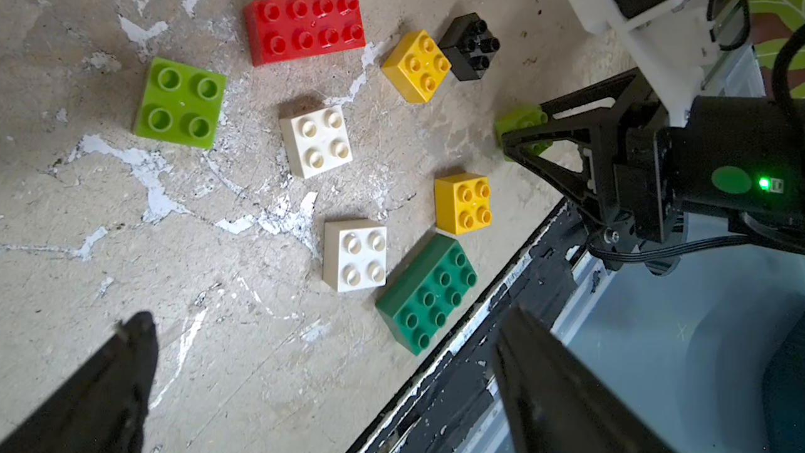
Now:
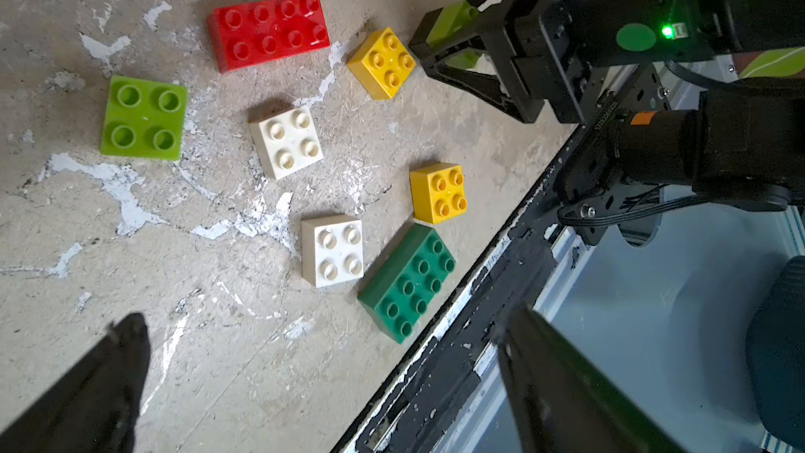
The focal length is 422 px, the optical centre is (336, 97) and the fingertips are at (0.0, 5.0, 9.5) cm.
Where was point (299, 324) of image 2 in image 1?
[315, 327]
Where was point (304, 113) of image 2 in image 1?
[336, 112]
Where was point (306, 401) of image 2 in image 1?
[318, 406]
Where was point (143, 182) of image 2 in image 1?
[171, 170]
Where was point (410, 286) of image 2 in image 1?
[430, 297]
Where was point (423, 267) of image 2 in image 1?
[444, 279]
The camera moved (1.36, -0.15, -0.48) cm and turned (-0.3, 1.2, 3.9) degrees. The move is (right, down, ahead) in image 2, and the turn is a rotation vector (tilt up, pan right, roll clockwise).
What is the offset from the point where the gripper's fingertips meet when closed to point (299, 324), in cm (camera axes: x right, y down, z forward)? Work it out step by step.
Same point in image 1: (315, 327)
Lens distortion: small
Corrected for the turn = (315, 327) rotated by (0.3, -1.2, -3.9) degrees = (322, 326)
Disparity in x = 322 - 299 = 23 px
Pixels from centre = 322 - 336 = -14 px
Depth = (focal length * move right - pixels from centre * move ahead) / disparity = (422 * 1.36 - (-14) * (-0.48)) / 23 = (573.92 - 6.72) / 23 = 567.2 / 23 = 24.7 cm
Right of the camera ≈ -2.2 cm
Down from the camera ≈ 12.4 cm
Offset = (right, down, depth) - fingertips = (-2.2, 12.4, 24.7) - (0.0, 5.0, 9.5) = (-2.2, 7.4, 15.2) cm
Would closing now pinch that exact spot? no
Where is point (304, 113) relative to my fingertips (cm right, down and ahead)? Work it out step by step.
Same point in image 1: (336, 112)
Lens distortion: small
Corrected for the turn = (336, 112) rotated by (0.3, -1.2, -3.9) degrees = (328, 110)
Disparity in x = 328 - 304 = 24 px
Pixels from centre = 328 - 336 = -8 px
Depth = (focal length * move right - pixels from centre * move ahead) / disparity = (422 * 1.36 - (-8) * (-0.48)) / 24 = (573.92 - 3.84) / 24 = 570.08 / 24 = 23.8 cm
Right of the camera = (x - centre x) * depth / focal length = (304 - 336) * 23.8 / 422 = -1.8 cm
Down from the camera = (y - centre y) * depth / focal length = (113 - 97) * 23.8 / 422 = 0.9 cm
Offset = (right, down, depth) - fingertips = (-1.8, 0.9, 23.8) - (0.0, 5.0, 9.5) = (-1.8, -4.1, 14.3) cm
Would closing now pinch that exact spot? no
